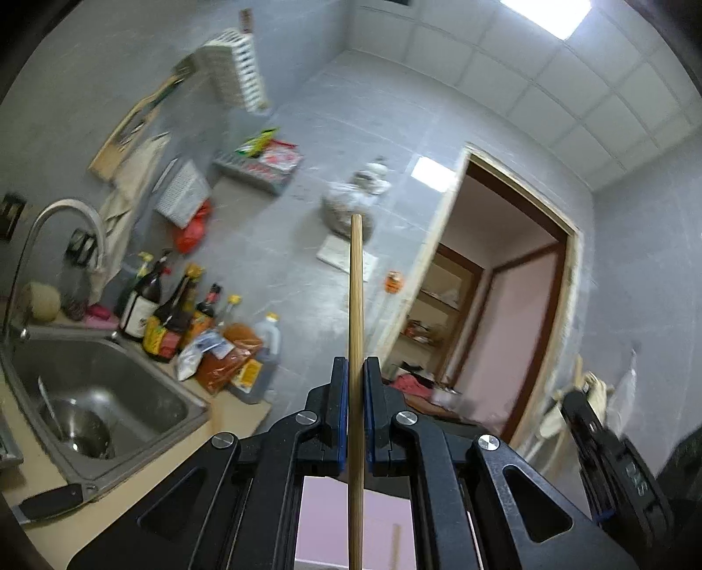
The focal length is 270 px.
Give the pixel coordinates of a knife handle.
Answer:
[48,502]

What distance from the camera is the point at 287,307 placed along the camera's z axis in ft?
2.575

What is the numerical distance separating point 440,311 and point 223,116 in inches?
83.08

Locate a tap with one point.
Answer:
(71, 204)

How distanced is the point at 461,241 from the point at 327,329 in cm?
184.2

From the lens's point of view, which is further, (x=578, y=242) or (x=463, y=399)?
(x=463, y=399)

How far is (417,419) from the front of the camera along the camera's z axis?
80mm

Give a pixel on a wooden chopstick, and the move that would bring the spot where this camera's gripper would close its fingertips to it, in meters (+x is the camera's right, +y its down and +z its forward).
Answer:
[356, 289], offset (0.003, -0.038, 0.016)

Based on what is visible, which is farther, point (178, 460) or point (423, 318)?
point (423, 318)

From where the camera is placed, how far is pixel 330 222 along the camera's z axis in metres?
0.799

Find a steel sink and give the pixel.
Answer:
(88, 395)

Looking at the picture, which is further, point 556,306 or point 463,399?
point 463,399

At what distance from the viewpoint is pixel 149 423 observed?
430mm

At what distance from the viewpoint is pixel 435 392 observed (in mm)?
1529

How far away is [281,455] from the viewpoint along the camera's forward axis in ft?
0.215

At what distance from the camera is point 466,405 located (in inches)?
63.14

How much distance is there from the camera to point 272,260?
0.799 metres

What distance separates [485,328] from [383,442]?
6.689ft

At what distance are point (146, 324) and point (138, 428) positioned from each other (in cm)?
26.5

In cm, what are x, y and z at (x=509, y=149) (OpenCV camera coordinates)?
(73.8, -68.8, 97.4)

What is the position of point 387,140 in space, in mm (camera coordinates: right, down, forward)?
(135, -596, 903)
